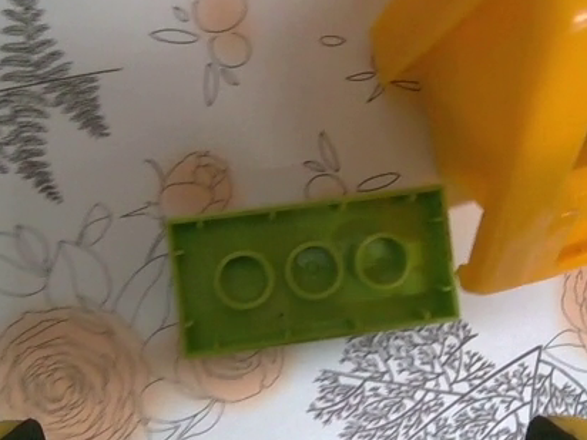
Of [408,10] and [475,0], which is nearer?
[475,0]

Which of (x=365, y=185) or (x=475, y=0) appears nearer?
(x=475, y=0)

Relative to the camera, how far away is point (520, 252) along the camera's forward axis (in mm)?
108

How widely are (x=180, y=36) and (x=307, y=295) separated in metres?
0.07

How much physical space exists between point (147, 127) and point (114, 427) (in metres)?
0.07

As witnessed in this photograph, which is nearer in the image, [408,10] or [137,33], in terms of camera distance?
[408,10]

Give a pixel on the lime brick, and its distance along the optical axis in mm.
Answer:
(309, 266), 127 mm

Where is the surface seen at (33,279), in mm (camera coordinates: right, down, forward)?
(-63, 14, 131)

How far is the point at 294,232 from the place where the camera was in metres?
0.13

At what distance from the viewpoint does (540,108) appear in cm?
7.9

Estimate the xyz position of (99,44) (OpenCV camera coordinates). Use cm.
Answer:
(-4.7, -4.2, 13.3)

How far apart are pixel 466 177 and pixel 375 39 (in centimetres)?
4.1

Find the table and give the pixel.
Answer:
(30,113)

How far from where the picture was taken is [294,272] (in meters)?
0.13

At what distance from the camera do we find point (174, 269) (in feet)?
0.39

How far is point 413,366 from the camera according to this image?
141 millimetres

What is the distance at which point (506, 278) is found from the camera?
0.379ft

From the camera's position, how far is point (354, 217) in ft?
0.42

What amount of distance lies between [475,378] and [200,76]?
4.05 inches
